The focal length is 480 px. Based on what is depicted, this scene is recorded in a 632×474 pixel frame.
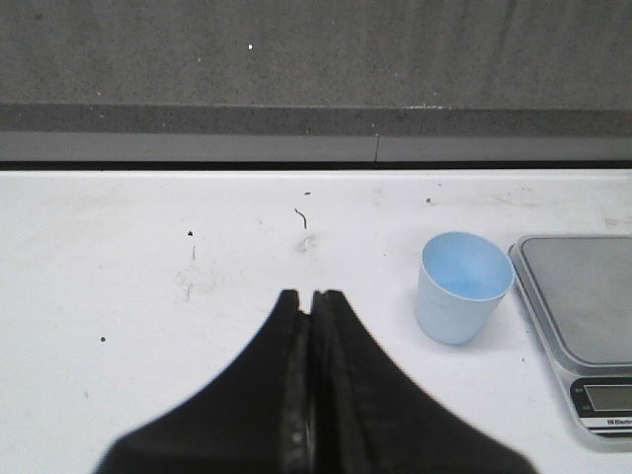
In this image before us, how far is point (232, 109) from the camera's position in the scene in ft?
1.825

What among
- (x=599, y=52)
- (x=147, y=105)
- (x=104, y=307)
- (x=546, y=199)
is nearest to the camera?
(x=104, y=307)

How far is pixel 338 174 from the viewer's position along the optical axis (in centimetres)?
61.8

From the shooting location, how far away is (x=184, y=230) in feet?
1.765

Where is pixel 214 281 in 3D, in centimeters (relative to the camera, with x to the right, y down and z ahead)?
(-10.3, 6.7, 48.7)

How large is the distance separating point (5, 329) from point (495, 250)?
0.443m

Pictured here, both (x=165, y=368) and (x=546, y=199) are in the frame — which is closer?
(x=165, y=368)

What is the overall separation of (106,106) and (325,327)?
0.526 m

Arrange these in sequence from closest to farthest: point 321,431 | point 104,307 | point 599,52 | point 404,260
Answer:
point 321,431 → point 104,307 → point 404,260 → point 599,52

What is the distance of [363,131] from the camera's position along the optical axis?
0.584 m

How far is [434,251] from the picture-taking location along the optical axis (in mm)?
437

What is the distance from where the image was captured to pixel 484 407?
402 millimetres

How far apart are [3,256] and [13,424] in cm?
19.3

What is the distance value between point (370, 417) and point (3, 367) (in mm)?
453

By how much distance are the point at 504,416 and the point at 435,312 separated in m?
0.096

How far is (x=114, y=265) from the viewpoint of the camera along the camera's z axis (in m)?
0.499

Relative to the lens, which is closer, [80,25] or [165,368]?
[165,368]

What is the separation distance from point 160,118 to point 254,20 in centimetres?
25.8

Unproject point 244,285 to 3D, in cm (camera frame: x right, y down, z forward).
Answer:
(-7.2, 7.1, 48.5)

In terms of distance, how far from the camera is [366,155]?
2.035 feet

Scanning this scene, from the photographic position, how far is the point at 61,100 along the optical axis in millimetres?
549

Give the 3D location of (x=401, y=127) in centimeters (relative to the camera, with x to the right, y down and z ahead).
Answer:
(10.1, -10.5, 58.1)

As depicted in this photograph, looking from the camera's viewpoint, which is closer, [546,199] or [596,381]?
[596,381]
